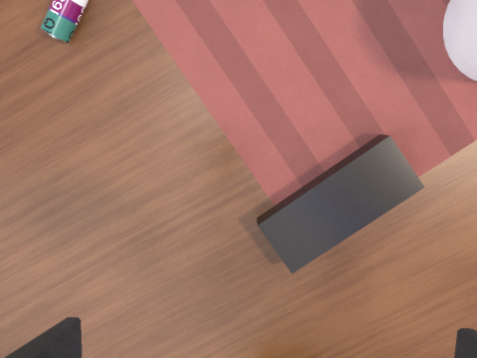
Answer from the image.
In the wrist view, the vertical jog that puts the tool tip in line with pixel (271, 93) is 7.7 cm up.
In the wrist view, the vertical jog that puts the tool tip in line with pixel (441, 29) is 12.2 cm up.
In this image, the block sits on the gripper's right.
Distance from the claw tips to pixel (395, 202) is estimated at 21.6 cm.
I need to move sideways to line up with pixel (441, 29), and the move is 13.9 cm right.
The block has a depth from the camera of 30.7 cm.
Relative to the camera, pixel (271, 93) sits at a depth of 32.2 cm.
